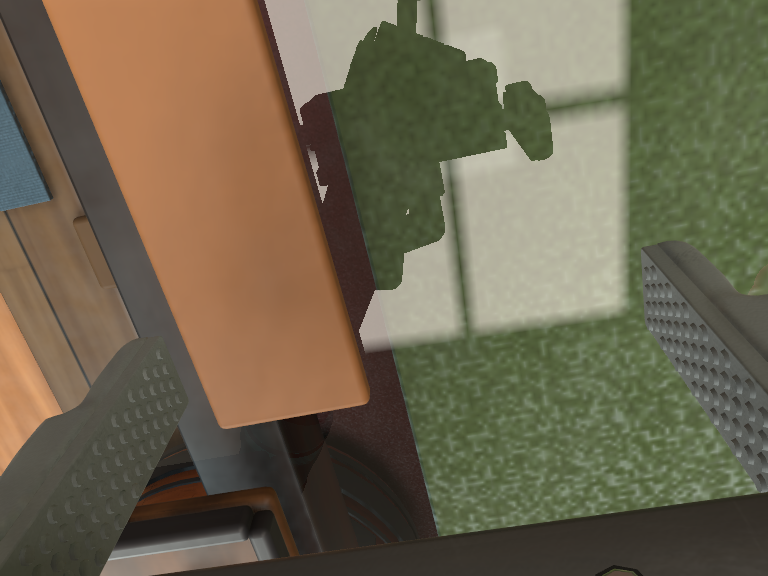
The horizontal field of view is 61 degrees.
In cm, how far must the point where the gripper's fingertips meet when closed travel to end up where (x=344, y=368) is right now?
8.6

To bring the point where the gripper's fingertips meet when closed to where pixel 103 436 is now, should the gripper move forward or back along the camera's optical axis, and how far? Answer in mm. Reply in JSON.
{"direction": "back", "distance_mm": 28}

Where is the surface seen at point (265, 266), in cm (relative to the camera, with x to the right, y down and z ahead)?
(-4.0, -0.7, 21.9)

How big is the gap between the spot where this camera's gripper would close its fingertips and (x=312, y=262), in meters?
0.073

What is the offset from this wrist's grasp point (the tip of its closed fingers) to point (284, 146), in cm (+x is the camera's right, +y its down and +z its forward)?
(-3.4, -5.4, 4.9)

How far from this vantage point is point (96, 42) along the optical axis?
0.190 meters

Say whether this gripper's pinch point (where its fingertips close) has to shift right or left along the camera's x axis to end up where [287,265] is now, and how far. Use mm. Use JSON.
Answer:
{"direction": "left", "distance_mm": 36}

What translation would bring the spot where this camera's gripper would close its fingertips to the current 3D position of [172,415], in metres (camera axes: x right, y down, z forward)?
(-0.053, 0.020, 0.000)

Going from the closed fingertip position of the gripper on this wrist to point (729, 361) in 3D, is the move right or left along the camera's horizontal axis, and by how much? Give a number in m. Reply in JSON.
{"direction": "right", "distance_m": 0.051}

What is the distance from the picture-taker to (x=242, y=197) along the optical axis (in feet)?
0.685

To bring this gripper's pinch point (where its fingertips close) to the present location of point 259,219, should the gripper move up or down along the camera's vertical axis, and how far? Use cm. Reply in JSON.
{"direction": "up", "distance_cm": 3.2}

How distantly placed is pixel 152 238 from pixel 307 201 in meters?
0.054

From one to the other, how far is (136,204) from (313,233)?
0.190ft

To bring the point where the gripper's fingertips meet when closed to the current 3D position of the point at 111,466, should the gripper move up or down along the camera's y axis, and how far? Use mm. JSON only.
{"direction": "down", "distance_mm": 24}

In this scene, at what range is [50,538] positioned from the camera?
10.4 cm

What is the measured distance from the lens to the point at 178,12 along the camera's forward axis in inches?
7.32

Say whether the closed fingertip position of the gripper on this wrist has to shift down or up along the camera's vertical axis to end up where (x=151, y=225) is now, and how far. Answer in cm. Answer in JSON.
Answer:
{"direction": "up", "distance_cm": 3.0}

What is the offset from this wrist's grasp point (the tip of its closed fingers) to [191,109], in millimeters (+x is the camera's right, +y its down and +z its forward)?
(-62, -64, 45)

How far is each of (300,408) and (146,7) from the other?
142 millimetres

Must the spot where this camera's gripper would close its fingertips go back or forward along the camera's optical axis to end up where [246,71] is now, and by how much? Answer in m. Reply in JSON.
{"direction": "forward", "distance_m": 0.040}
